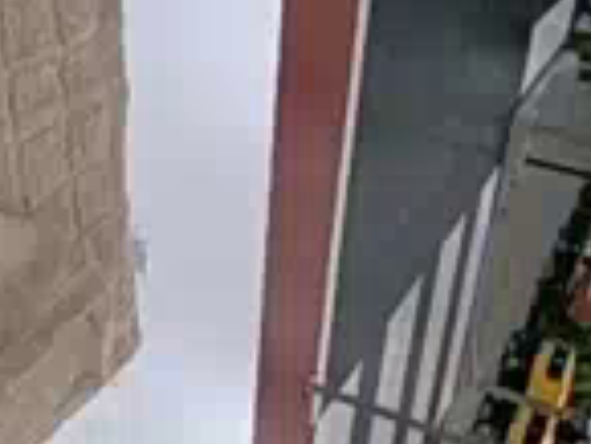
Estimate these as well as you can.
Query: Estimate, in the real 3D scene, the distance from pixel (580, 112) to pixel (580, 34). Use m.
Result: Approx. 0.937 m
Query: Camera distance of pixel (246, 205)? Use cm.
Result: Approx. 57.7 cm
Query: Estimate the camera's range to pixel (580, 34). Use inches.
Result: Approx. 333.8 in
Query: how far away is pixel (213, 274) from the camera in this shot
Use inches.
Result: Approx. 22.1 in
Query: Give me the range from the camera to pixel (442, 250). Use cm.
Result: Approx. 554.0 cm
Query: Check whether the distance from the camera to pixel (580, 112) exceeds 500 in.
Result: No
